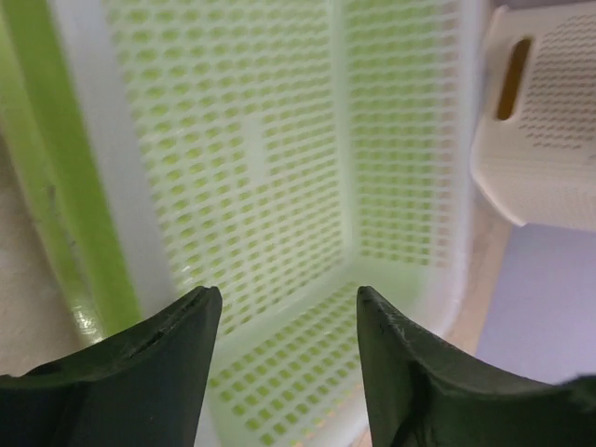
- depth reading for the surface at x=142, y=392 (centimeters): 7.8
- the surface at x=304, y=19/the surface at x=493, y=138 farther from lens: surface at x=493, y=138
- the surface at x=378, y=141 distance from lens (centimeters): 32.9
